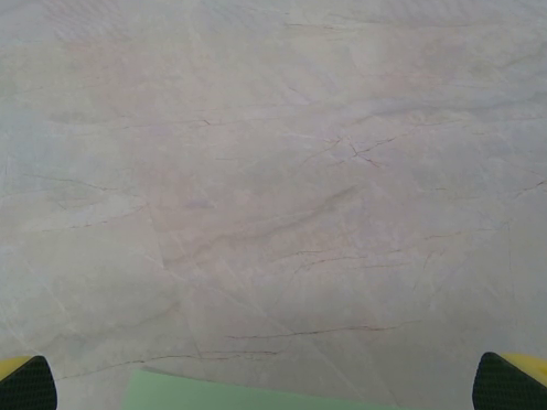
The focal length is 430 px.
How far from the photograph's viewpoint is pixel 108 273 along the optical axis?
7.49 inches

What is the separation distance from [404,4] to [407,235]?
0.195 meters

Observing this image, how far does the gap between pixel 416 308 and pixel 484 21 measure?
0.695 ft

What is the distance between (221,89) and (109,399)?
0.599 ft

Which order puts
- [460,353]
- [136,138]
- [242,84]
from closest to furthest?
[460,353]
[136,138]
[242,84]

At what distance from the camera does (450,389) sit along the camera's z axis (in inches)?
5.82

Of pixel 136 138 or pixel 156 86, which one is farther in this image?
pixel 156 86

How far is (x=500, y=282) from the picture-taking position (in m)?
0.171

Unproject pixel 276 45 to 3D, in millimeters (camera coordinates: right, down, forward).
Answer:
(2, -106, 291)

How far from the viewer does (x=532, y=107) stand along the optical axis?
0.753 ft

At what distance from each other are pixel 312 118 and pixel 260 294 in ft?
0.360

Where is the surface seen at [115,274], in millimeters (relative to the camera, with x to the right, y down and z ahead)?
(-71, 31, 190)

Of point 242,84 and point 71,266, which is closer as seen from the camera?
point 71,266

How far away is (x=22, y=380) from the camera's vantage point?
0.080 m

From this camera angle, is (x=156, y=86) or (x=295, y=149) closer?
(x=295, y=149)

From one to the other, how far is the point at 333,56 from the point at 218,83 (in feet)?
0.243

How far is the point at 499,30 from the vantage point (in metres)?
0.276

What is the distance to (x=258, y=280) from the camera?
18.1 centimetres

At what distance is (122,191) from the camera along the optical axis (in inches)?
8.70

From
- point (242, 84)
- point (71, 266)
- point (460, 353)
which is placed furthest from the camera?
point (242, 84)

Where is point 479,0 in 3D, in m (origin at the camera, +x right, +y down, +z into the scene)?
(0.139, -0.139, 0.300)

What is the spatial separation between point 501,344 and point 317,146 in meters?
0.123

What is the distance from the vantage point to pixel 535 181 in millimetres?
200
